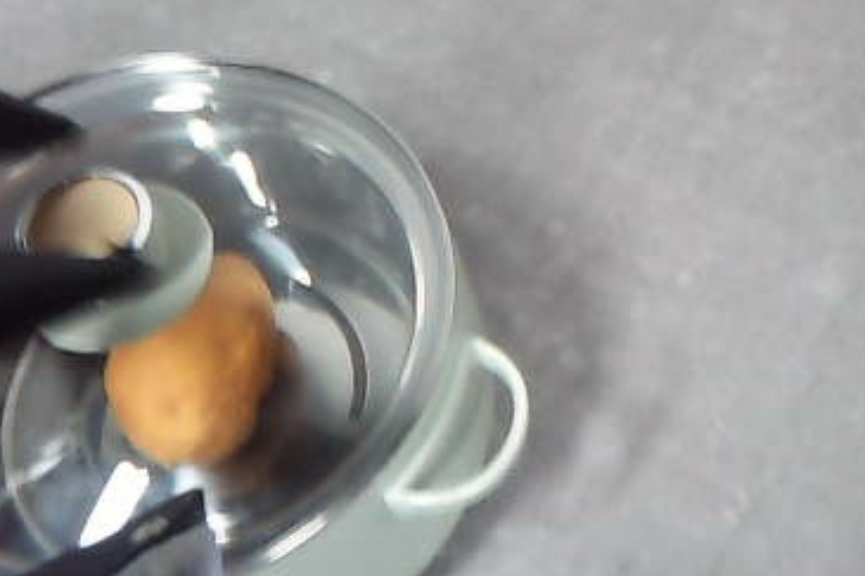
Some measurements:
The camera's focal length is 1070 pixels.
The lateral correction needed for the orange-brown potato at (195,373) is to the left.
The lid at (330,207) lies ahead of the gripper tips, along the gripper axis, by 354 millimetres.
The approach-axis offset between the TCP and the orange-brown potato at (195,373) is 281 millimetres.
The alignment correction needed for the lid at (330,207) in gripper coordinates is 109 millimetres to the left and 60 millimetres down.
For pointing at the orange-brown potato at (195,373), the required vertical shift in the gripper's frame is down.
